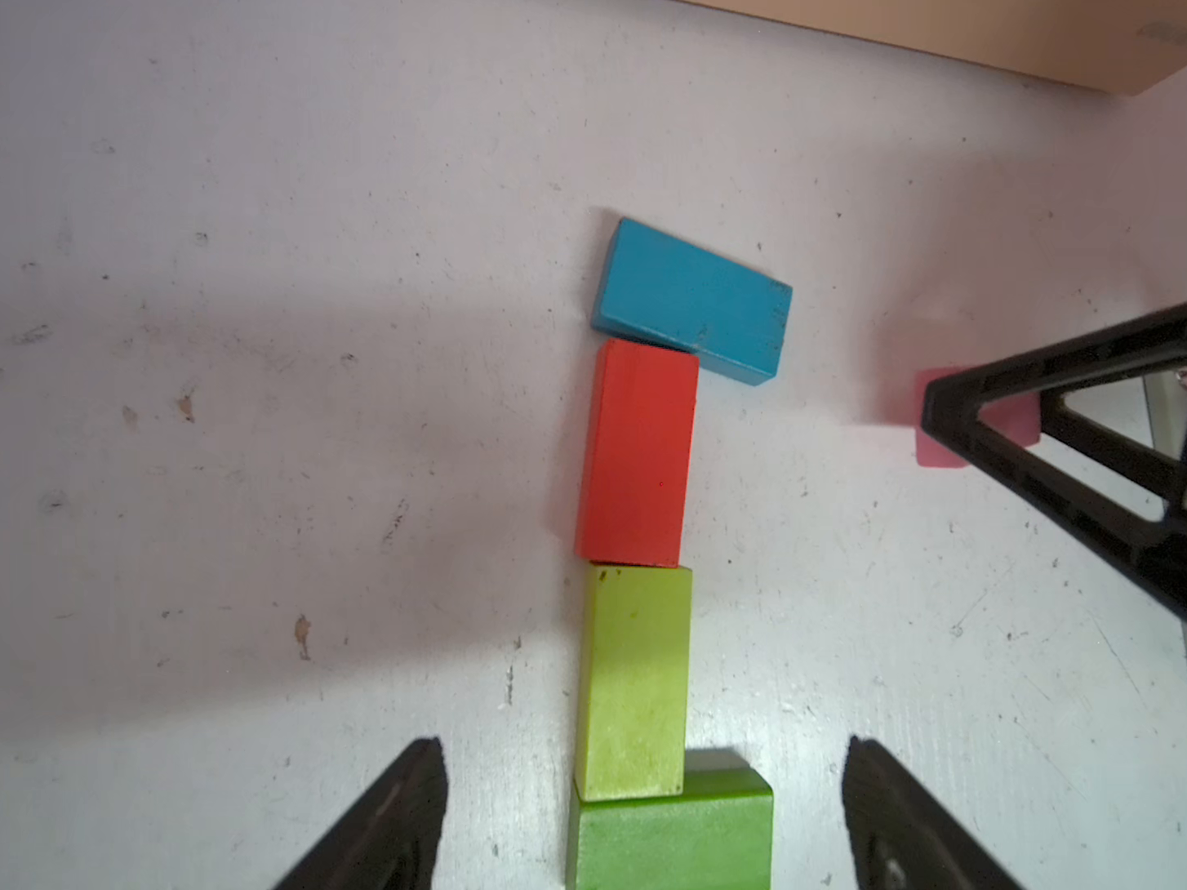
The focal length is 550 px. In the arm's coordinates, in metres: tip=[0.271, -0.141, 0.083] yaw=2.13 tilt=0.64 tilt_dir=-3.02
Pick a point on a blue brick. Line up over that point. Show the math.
Blue brick: pixel (691, 301)
Going straight down, the gripper lands at: (572, 675)
Offset right in the picture ~ 0.033 m
Offset up in the picture ~ 0.101 m
Picture right, in the arm's axes = (cos(yaw), sin(yaw)) = (cos(2.13), sin(2.13)) = (-0.531, 0.848)
Picture up, in the arm's axes = (-sin(yaw), cos(yaw)) = (-0.848, -0.531)
Move = offset right * picture right + offset up * picture up = 0.033 * (-0.531, 0.848) + 0.101 * (-0.848, -0.531) = (-0.103, -0.026) m
Target = tip + move = (0.271, -0.141) + (-0.103, -0.026) = (0.168, -0.167) m
Distance to move = sqrt((-0.103)**2 + (-0.026)**2) = 0.106 m
Lined up already (within 0.02 m)? 0.106 >= 0.02, so no
